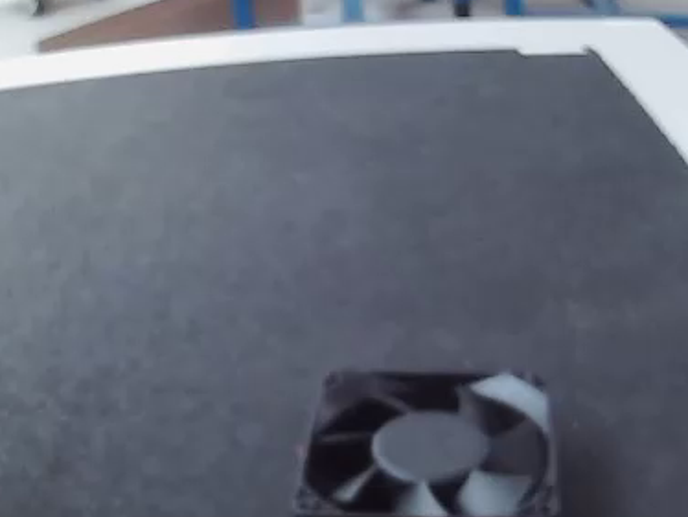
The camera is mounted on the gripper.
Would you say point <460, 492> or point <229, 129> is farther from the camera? point <229, 129>
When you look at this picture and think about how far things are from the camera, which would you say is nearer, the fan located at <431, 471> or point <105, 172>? the fan located at <431, 471>
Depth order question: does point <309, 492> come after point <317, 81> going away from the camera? no
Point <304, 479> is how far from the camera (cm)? 36.3 cm
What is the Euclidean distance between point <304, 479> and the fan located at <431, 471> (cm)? 4.6 cm
